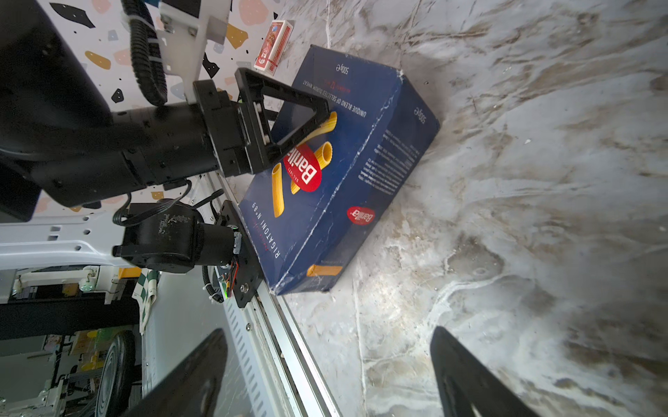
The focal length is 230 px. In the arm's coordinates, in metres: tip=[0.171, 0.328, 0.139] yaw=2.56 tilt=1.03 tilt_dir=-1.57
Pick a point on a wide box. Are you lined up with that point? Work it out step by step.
Wide box: at (314, 204)
Where the gripper would land if lowered straight down: (437, 320)
Offset right in the image ≈ -0.060 m
Offset up in the image ≈ 0.082 m
Image right, in the arm's axes = (cos(yaw), sin(yaw)) = (cos(2.56), sin(2.56)) = (-0.836, 0.549)
Image up, in the arm's axes = (-sin(yaw), cos(yaw)) = (-0.549, -0.836)
Move = offset right * image right + offset up * image up = -0.060 * (-0.836, 0.549) + 0.082 * (-0.549, -0.836) = (0.005, -0.101) m
Target = tip + move = (0.171, 0.328) + (0.005, -0.101) = (0.176, 0.227) m
Distance to move = sqrt(0.005^2 + (-0.101)^2) = 0.101 m
Lined up (within 0.02 m)? 0.101 >= 0.02, so no
